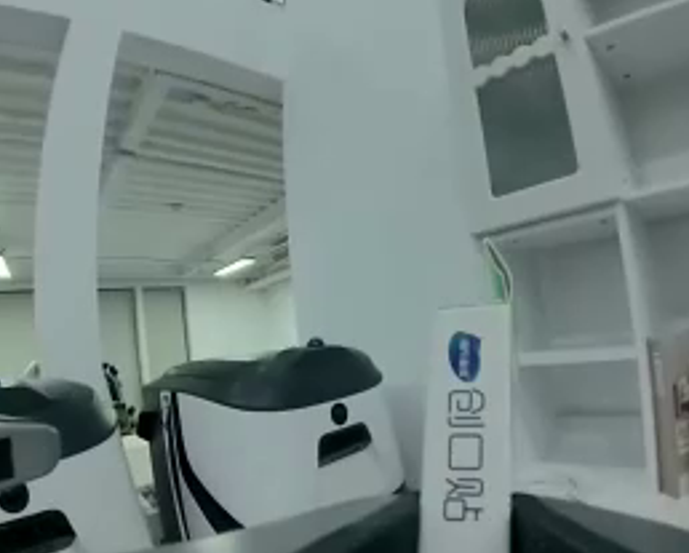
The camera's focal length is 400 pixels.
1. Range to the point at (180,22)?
178.4 centimeters.
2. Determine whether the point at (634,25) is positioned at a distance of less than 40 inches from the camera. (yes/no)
Yes.
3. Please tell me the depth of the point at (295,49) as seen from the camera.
202.7 centimeters.
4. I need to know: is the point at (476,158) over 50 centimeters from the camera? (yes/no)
Yes.
